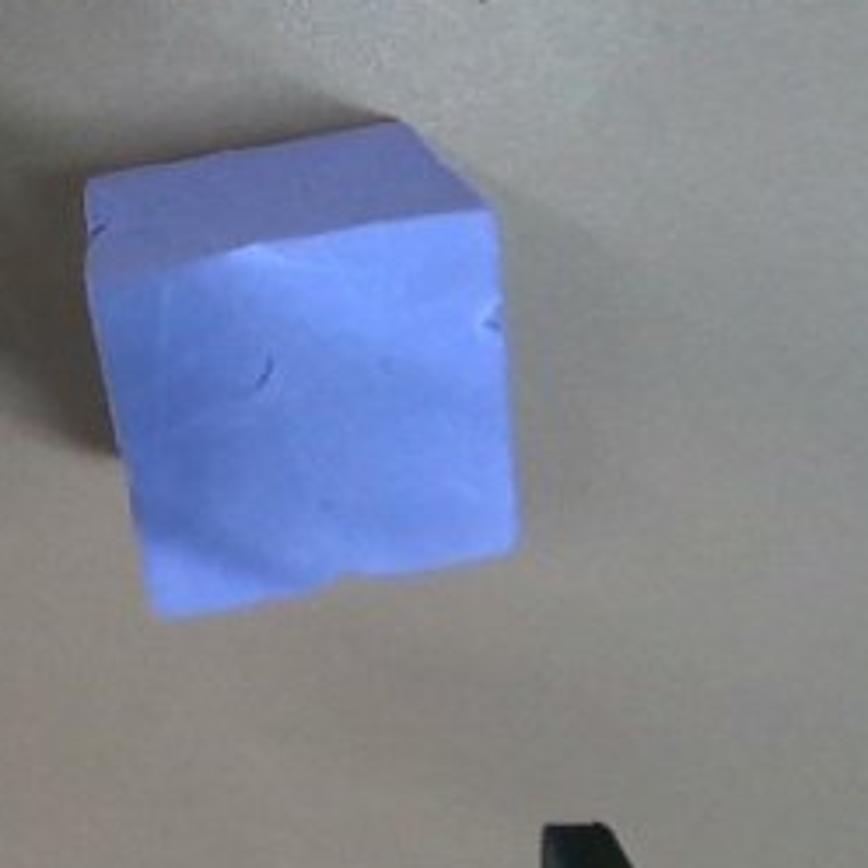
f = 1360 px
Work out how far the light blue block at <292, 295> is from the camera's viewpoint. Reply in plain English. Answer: Relative to the camera, the light blue block at <292, 295> sits at a depth of 7.9 inches.
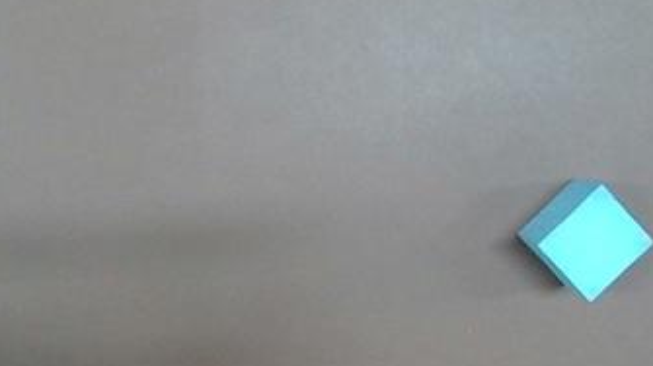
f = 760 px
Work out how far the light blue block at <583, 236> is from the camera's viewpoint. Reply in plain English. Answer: Relative to the camera, the light blue block at <583, 236> sits at a depth of 20.6 inches.
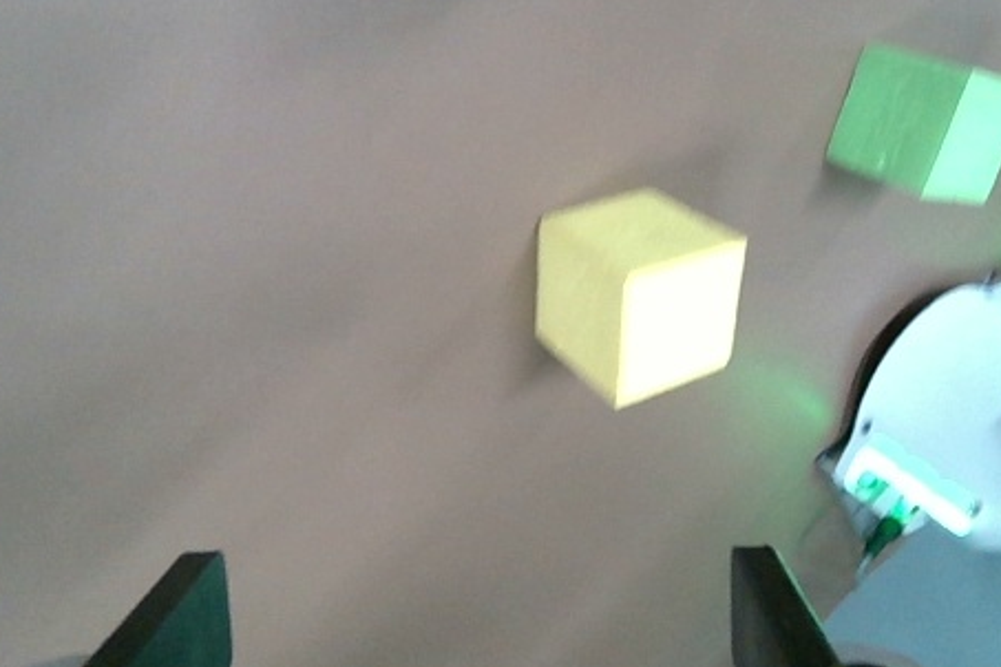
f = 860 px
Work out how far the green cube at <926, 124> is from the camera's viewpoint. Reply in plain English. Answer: Relative to the camera, the green cube at <926, 124> sits at a depth of 15.7 inches.
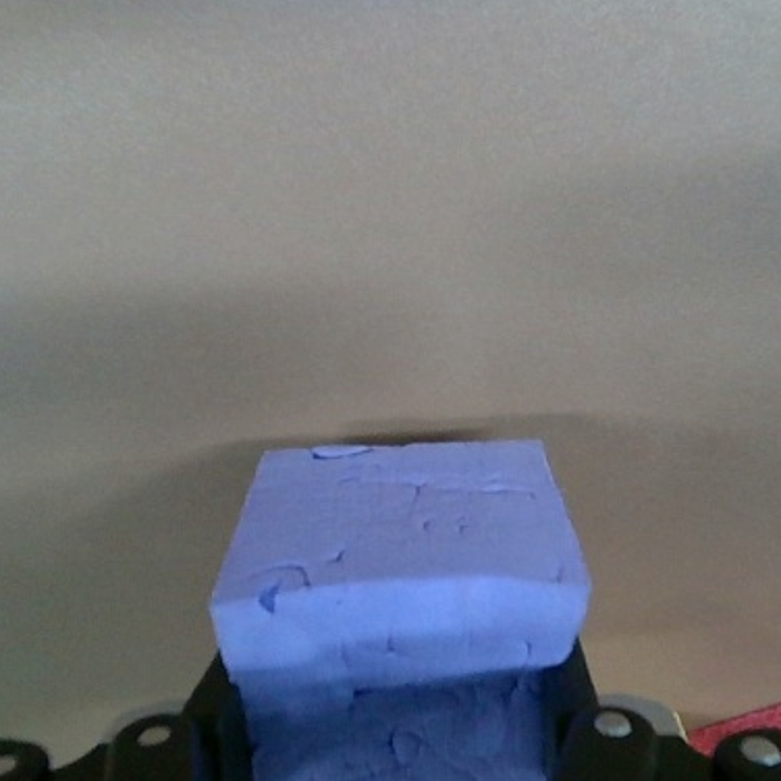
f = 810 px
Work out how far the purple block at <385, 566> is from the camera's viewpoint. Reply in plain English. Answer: Relative to the camera, the purple block at <385, 566> sits at a depth of 5.4 inches.
